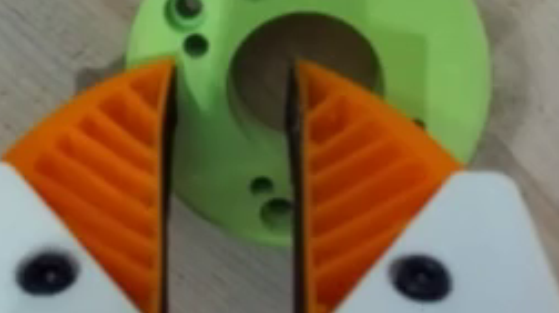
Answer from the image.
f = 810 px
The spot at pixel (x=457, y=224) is 11cm above the table.
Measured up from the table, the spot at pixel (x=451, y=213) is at 10cm.
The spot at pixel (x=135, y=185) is 9cm above the table.
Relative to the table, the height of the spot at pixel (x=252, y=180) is 4cm.
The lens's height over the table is 21cm.
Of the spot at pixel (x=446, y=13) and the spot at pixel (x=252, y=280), the spot at pixel (x=252, y=280) is lower.
